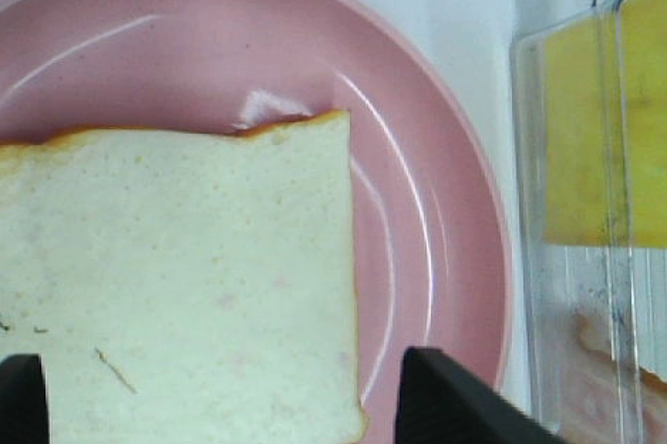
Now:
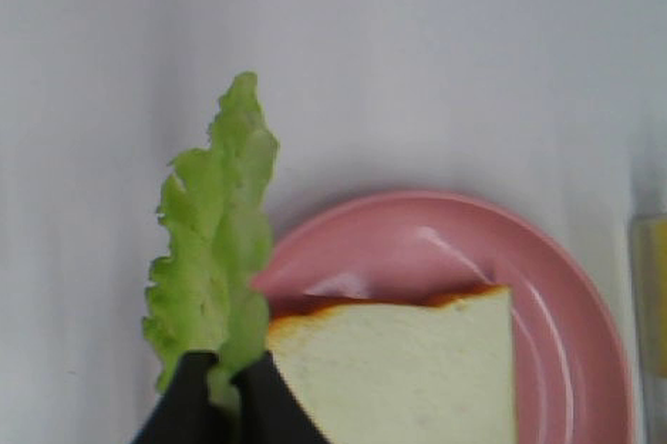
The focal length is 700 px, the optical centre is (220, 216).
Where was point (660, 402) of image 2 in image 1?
[544, 272]
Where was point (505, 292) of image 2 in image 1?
[343, 120]
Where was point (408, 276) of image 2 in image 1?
[212, 101]
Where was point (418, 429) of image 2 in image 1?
[216, 313]
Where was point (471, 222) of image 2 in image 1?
[298, 17]
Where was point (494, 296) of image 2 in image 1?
[326, 125]
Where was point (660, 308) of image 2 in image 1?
[547, 150]
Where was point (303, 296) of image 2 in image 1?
[46, 125]
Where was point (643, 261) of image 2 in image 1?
[527, 92]
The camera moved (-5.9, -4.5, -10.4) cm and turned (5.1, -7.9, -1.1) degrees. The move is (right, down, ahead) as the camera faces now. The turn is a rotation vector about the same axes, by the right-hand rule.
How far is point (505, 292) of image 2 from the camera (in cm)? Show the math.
In image 1: (343, 120)
Lens distortion: small
Corrected for the turn = (343, 120) rotated by (-5.1, 7.9, 1.1) degrees = (446, 184)
Disparity in y = 184 - 292 = -108 px
Pixels from centre = 184 - 216 = -32 px
Depth = (focal length · move down - pixels from centre · move ahead) / disparity = (700 · (-4.5) - (-32) · (-10.4)) / (-108) = (-3150 - 332.8) / (-108) = -3482.8 / (-108) = 32.2 cm
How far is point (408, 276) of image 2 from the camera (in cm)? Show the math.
In image 1: (212, 101)
Lens distortion: small
Corrected for the turn = (212, 101) rotated by (-5.1, 7.9, 1.1) degrees = (310, 164)
Disparity in y = 164 - 276 = -112 px
Pixels from centre = 164 - 216 = -52 px
Depth = (focal length · move down - pixels from centre · move ahead) / disparity = (700 · (-4.5) - (-52) · (-10.4)) / (-112) = (-3150 - 540.8) / (-112) = -3690.8 / (-112) = 33.0 cm
